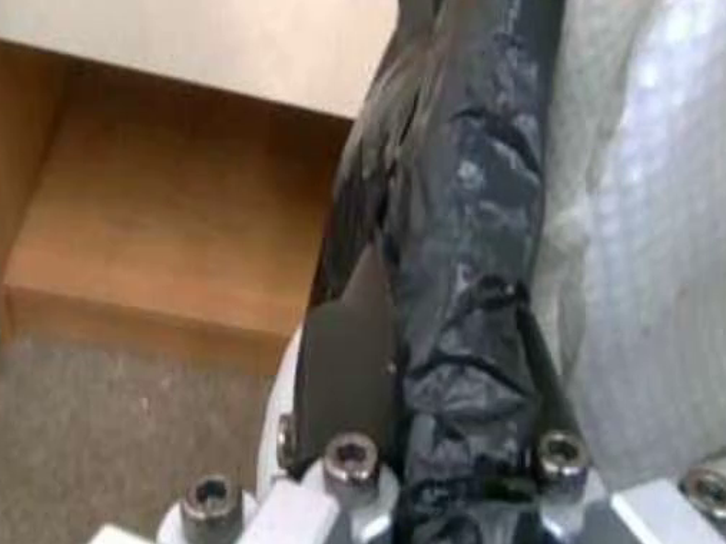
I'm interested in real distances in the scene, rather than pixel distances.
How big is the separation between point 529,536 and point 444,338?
0.92 inches

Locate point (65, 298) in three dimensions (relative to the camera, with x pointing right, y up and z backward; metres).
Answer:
(-0.274, -0.019, -0.631)

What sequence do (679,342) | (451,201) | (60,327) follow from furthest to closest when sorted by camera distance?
(60,327)
(679,342)
(451,201)

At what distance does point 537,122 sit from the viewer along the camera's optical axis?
10.8 centimetres

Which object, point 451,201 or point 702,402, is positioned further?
point 702,402

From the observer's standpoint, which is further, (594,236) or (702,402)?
(702,402)

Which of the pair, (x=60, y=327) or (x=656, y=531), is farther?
(x=60, y=327)

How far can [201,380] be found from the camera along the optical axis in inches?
27.31

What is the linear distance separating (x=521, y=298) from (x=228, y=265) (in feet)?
1.98

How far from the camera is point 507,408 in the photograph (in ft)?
0.33

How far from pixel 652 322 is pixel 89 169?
666mm

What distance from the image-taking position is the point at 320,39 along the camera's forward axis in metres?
0.46

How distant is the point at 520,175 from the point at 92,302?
0.59 m

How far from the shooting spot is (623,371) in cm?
12.7

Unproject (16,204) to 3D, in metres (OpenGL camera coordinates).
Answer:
(-0.315, 0.046, -0.622)

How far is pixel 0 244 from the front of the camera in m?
0.59

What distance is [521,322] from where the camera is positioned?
104 millimetres

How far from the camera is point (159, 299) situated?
649 mm

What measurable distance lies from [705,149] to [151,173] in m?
0.66

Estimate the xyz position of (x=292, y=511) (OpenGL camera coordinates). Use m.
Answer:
(-0.009, -0.022, -0.084)

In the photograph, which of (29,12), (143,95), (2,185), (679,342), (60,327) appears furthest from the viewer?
(143,95)

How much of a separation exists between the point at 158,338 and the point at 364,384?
1.982 ft

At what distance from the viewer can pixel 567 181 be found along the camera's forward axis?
0.12 metres
